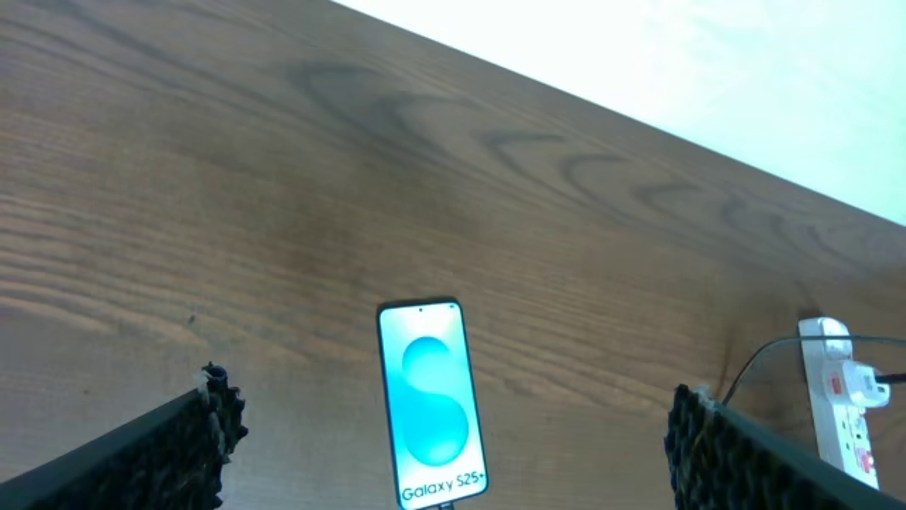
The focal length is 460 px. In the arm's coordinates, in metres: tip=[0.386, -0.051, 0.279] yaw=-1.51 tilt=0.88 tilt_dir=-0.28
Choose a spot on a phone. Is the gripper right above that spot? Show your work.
Phone: pixel (429, 387)
Spot straight below the gripper: (312, 421)
Offset right in the image ≈ 0.089 m
Offset up in the image ≈ 0.028 m
Image right, in the arm's axes = (cos(yaw), sin(yaw)) = (cos(-1.51), sin(-1.51)) = (0.061, -0.998)
Image up, in the arm's axes = (-sin(yaw), cos(yaw)) = (0.998, 0.061)
Move = offset right × image right + offset up × image up = 0.089 × (0.061, -0.998) + 0.028 × (0.998, 0.061) = (0.033, -0.087) m
Target = tip + move = (0.386, -0.051) + (0.033, -0.087) = (0.419, -0.138) m
Length of the move = √(0.033² + (-0.087)²) = 0.093 m
Lined up (within 0.02 m)? 0.093 ≥ 0.02, so no
